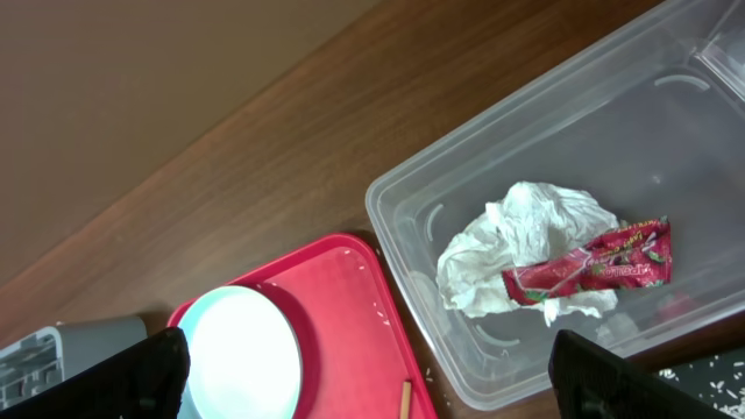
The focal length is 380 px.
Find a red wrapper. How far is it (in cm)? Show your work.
Location: (624, 261)
Opposite edges: (508, 289), (669, 249)
Size in pixels = √((669 − 508)² + (289 − 249)²) = 166 px
Actual size ≈ 13.1 cm
Depth = focal length × actual size / size in pixels = 380 × 13.1 / 166 = 30.0 cm
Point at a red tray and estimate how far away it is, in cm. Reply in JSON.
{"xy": [321, 283], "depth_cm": 41.8}
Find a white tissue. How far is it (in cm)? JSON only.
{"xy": [547, 219], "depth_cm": 31.9}
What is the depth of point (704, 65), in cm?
32.2
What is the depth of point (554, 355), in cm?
9.4
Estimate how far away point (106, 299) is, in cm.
53.8
